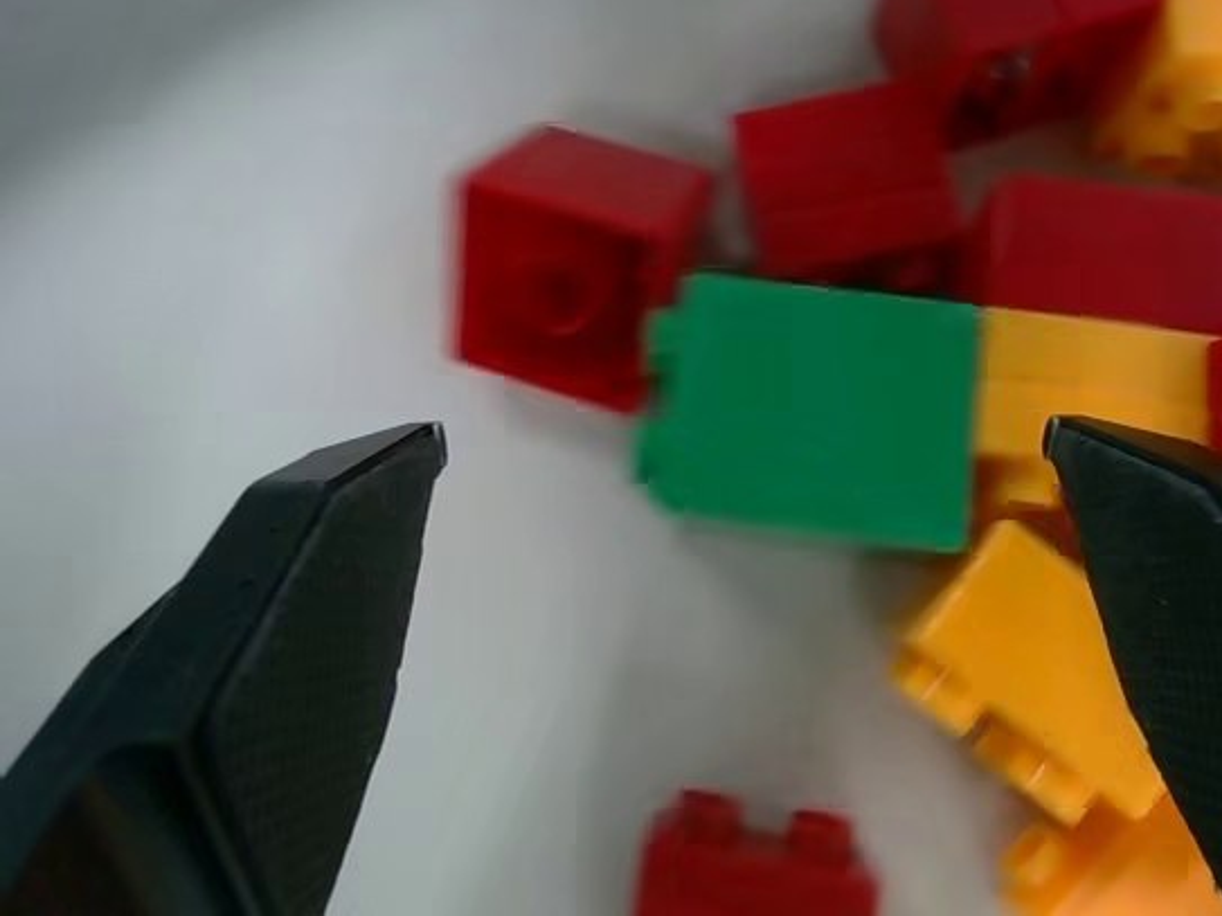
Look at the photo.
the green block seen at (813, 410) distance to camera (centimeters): 11
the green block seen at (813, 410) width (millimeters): 40
